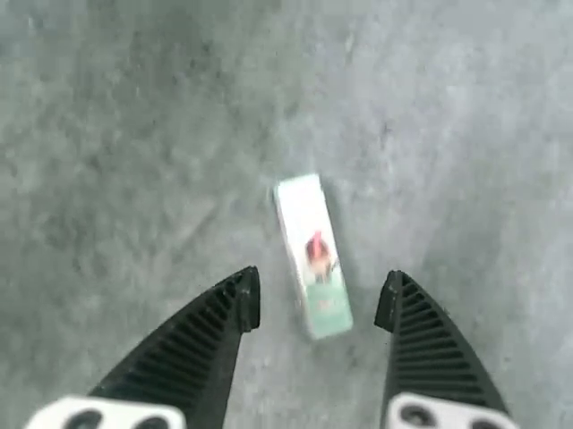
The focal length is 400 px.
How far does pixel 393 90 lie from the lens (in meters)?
0.172

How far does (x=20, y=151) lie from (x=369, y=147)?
0.138 m

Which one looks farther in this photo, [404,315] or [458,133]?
[458,133]

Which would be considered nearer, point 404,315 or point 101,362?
point 404,315

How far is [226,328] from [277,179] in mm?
76

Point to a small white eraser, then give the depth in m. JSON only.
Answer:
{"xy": [312, 255], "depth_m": 0.161}

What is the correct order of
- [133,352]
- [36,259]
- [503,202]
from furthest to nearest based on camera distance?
[503,202], [36,259], [133,352]

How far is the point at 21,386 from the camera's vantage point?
154 mm

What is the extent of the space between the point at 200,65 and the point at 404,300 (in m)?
0.120

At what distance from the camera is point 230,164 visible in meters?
0.164

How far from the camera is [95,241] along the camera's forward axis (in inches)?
6.21

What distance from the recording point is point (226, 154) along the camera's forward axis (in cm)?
16.4

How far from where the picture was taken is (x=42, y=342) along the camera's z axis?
155 mm

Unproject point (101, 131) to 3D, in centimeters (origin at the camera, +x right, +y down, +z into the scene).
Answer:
(-7.6, -3.3, 15.9)

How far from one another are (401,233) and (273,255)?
55 mm

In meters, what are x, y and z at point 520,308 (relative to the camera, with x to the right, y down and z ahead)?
(0.098, 0.041, 0.176)

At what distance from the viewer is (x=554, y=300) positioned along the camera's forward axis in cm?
17.8

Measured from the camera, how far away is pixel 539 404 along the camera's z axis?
0.176m
